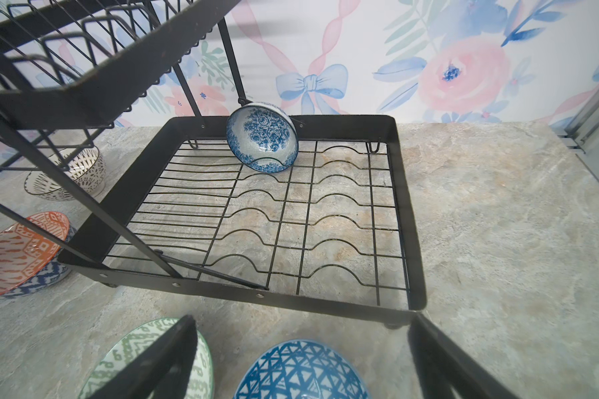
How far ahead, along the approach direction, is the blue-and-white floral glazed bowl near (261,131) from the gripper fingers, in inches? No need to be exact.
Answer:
Roughly 14in.
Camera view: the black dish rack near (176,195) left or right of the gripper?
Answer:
Left.
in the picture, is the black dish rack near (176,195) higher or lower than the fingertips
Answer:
Higher.
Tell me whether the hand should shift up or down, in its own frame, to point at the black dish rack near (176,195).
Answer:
Down.
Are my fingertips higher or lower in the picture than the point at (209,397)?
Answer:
Higher.
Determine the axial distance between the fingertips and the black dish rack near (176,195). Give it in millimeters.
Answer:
Roughly 302mm.
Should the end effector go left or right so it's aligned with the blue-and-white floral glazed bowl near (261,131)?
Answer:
Left.
